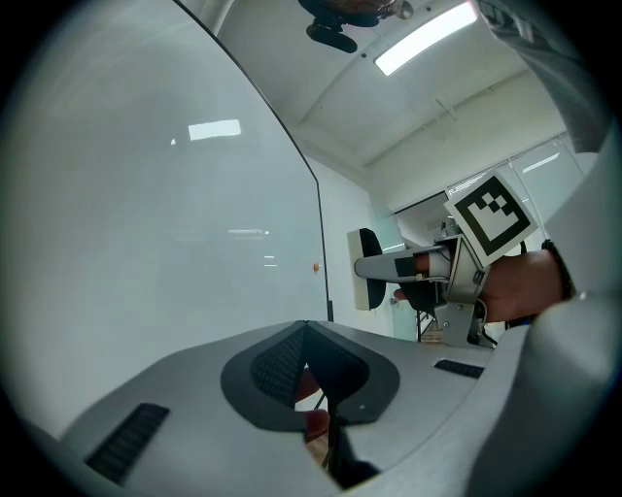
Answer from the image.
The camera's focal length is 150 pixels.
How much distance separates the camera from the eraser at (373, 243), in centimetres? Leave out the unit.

20

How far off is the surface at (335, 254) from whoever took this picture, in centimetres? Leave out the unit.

122

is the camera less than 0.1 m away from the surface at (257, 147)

Nope.

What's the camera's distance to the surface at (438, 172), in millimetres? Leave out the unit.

1925

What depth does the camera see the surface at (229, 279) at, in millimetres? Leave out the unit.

167

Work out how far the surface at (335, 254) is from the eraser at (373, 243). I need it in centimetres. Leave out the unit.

104

